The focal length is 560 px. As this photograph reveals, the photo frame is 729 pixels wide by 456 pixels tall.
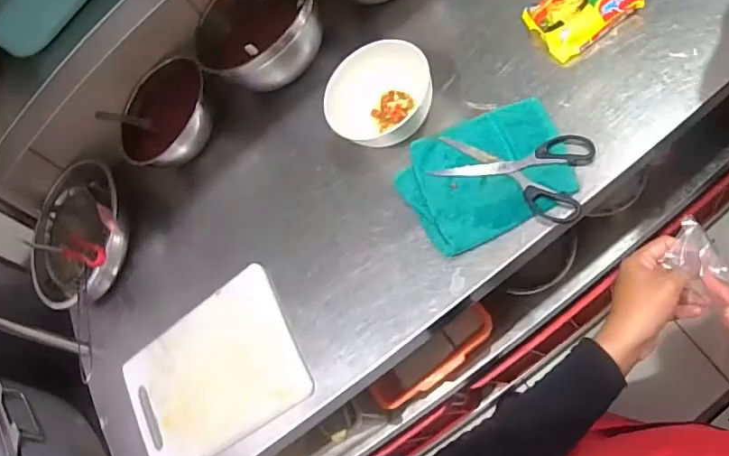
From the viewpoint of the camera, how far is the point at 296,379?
689 mm

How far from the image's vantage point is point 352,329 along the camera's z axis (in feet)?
2.229

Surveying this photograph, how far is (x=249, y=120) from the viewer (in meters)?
0.879

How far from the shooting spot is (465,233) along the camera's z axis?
2.067 ft

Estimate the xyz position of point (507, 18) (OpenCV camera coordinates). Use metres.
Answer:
(0.195, -0.298, 0.736)

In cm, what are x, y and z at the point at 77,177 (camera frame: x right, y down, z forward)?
(-51.6, -6.8, 88.7)

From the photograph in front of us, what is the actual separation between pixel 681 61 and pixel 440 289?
1.356ft

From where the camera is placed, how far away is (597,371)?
0.403 metres

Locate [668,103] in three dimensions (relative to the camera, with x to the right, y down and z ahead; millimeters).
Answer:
(357, -147, 578)

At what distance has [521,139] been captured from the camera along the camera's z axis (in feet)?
2.098

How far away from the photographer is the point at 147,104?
2.873 feet

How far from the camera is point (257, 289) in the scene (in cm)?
75.7

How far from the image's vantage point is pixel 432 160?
68.1 centimetres
